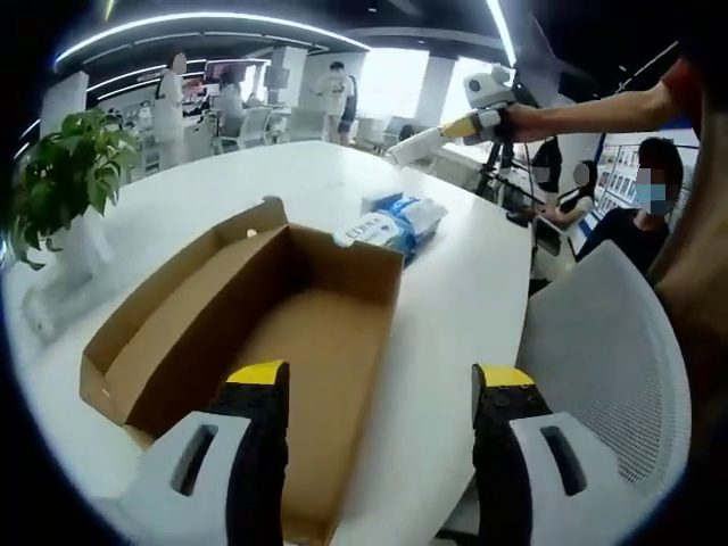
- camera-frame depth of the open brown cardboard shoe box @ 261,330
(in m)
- 0.255 m.
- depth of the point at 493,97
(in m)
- 0.273 m.
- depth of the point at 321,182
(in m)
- 0.671 m.
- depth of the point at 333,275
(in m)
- 0.315 m.
